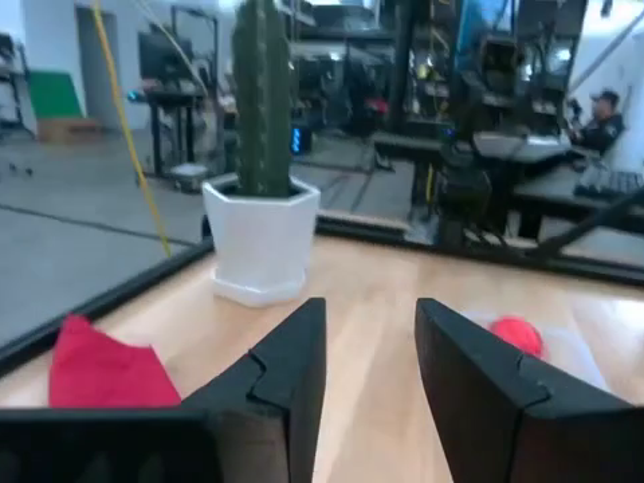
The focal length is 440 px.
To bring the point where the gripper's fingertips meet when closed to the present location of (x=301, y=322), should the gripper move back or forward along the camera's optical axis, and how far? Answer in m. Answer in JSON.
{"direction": "back", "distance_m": 0.019}

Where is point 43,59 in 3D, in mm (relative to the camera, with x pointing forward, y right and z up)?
(5293, -3345, 2187)

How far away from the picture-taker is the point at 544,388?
61 mm

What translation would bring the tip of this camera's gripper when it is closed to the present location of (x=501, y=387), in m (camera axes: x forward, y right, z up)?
(-0.047, 0.013, -0.001)

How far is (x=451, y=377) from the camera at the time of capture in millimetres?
81

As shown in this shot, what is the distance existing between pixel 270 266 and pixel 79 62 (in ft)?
20.875

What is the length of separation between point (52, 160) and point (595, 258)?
593.2 centimetres

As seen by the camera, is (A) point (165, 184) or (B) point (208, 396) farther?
(A) point (165, 184)

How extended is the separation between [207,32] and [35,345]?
5088mm

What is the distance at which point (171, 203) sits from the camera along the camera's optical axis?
4062 mm

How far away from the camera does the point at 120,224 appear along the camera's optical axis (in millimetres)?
3449

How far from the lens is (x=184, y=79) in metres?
4.789

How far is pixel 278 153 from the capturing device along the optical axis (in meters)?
0.521

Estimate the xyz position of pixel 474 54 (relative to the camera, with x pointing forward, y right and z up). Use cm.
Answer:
(59.6, 21.1, 26.0)

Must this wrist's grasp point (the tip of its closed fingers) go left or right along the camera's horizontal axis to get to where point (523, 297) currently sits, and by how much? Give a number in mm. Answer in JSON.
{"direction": "right", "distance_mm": 272}

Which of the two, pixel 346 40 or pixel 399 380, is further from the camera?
pixel 346 40

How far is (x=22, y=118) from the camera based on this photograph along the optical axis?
5157 mm

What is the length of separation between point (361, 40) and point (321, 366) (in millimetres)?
4822

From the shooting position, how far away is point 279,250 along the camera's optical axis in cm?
52.6

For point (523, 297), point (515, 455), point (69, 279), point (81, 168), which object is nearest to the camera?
point (515, 455)

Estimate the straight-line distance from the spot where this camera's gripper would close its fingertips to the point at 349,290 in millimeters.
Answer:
484

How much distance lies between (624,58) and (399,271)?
12.427 feet

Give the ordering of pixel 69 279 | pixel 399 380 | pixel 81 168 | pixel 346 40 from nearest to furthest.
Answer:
1. pixel 399 380
2. pixel 69 279
3. pixel 346 40
4. pixel 81 168

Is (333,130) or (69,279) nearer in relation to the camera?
(69,279)

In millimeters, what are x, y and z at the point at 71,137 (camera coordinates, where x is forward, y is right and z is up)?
(5504, -3128, 1302)

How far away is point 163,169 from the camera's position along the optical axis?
188.99 inches

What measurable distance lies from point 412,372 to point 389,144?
3.331 feet
